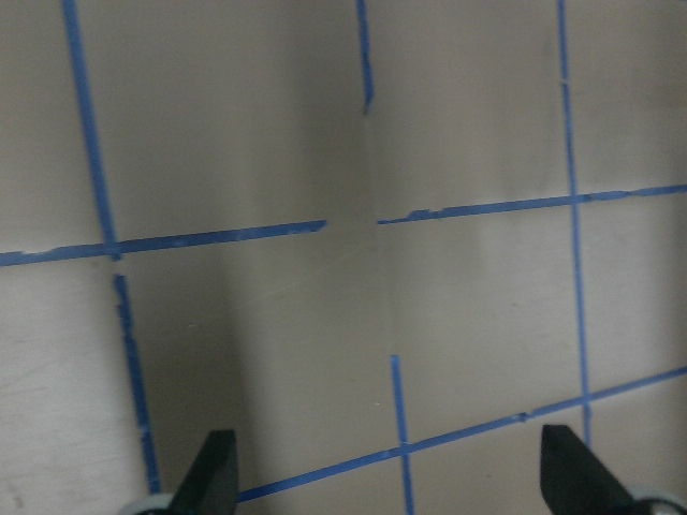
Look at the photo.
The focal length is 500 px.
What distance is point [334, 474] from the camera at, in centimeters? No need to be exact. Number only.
49

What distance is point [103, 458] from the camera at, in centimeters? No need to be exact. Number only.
42

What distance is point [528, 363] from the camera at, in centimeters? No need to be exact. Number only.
57

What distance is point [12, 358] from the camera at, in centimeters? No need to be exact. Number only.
39

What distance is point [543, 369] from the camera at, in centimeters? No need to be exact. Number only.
58

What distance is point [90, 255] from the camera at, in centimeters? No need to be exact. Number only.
40

